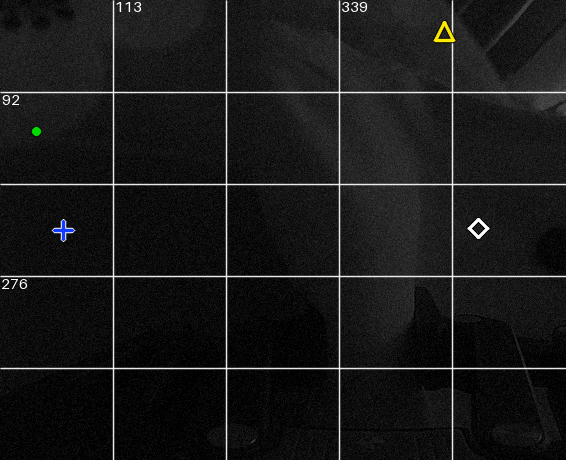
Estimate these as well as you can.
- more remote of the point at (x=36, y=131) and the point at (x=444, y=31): the point at (x=444, y=31)
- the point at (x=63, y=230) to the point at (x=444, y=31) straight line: 39.0 cm
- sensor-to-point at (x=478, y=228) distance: 17.8 cm
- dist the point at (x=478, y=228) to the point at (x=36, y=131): 17.8 cm
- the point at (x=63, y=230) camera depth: 15.9 cm
